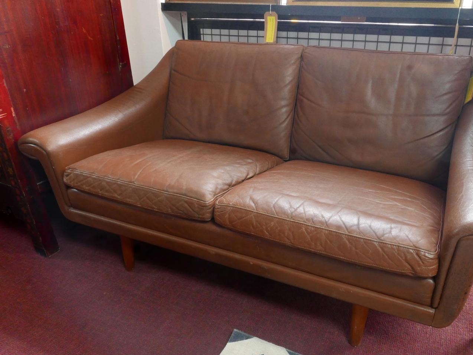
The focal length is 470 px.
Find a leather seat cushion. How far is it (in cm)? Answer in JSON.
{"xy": [341, 215], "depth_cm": 122.2}
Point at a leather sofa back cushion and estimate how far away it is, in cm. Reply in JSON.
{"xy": [380, 110], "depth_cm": 156.2}
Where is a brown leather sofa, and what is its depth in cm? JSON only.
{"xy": [307, 173], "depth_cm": 151.1}
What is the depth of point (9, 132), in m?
1.551
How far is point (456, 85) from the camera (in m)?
1.492
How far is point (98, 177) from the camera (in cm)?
148.9
